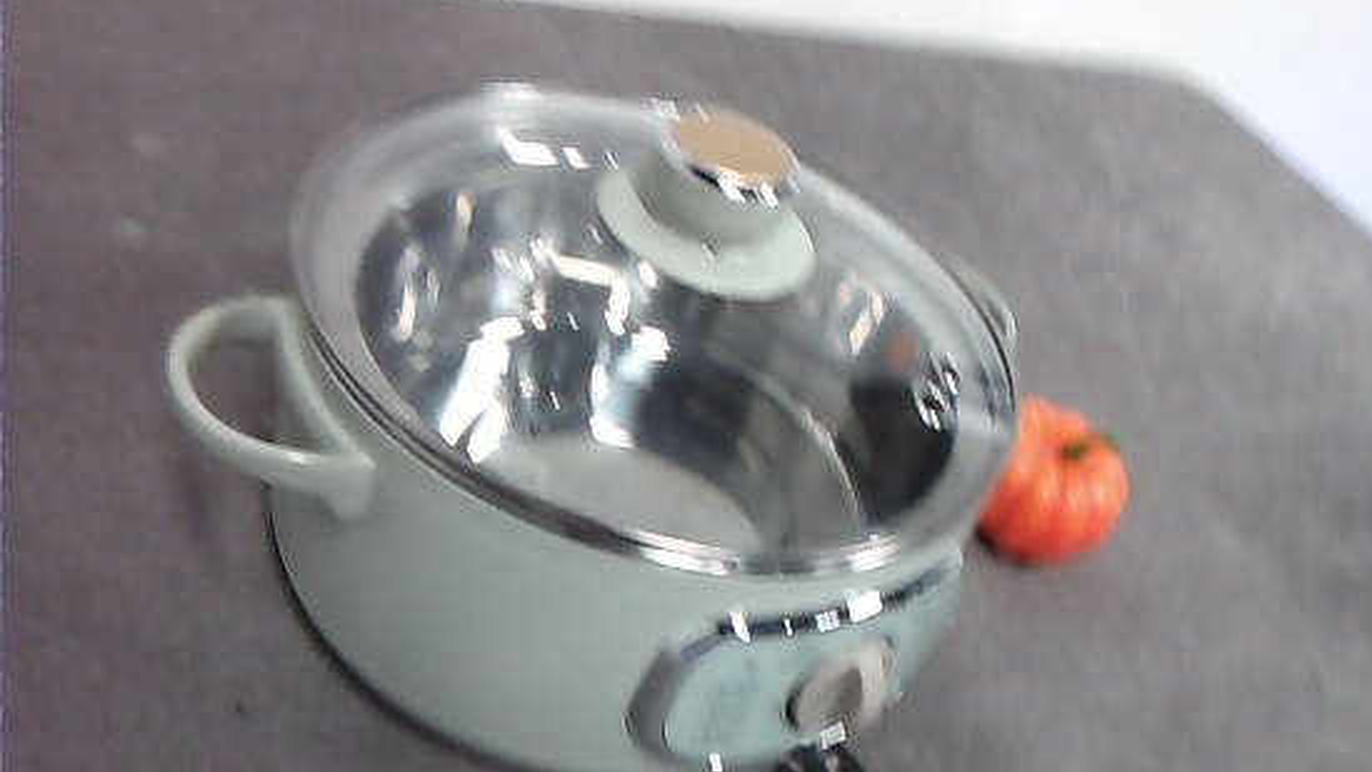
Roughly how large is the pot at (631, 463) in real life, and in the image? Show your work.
True size ≈ 23.8 cm
Edges: (294, 214), (924, 659)
Size in pixels = √((924 - 294)² + (659 - 214)²) = 771 px
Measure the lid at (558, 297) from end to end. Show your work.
True size ≈ 23.6 cm
Edges: (294, 222), (1010, 427)
Size in pixels = √((1010 - 294)² + (427 - 222)²) = 745 px
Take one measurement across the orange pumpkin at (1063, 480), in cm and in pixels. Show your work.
True size ≈ 7.4 cm
Edges: (1034, 560), (1086, 420)
Size in pixels = √((1086 - 1034)² + (560 - 420)²) = 149 px
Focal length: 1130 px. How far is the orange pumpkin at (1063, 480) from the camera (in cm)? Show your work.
Distance = focal length · true size / size in pixels = 1130 · 7.4 / 149 = 56.1 cm
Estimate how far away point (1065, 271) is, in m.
0.79
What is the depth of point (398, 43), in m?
0.69
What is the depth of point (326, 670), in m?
0.40
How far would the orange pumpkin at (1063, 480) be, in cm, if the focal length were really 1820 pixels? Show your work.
Distance = focal length · true size / size in pixels = 1820 · 7.4 / 149 = 90.4 cm
